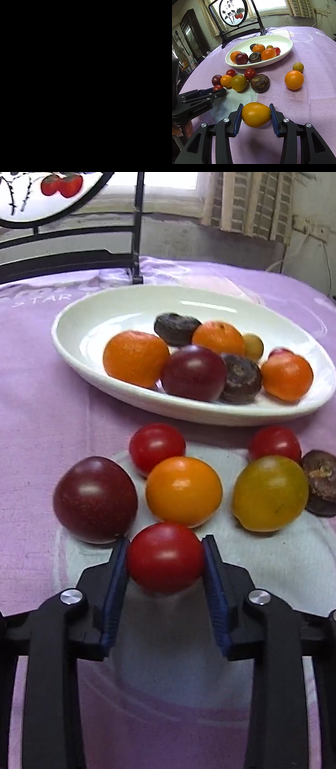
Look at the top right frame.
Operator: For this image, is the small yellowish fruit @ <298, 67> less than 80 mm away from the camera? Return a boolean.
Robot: False
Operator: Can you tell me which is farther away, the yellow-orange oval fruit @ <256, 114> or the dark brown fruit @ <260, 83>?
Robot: dark brown fruit
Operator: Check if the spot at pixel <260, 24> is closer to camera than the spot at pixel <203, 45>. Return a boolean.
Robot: True
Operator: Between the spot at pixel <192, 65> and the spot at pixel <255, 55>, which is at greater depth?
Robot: spot at pixel <192, 65>
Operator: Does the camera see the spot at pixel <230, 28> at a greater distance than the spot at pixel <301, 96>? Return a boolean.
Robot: True
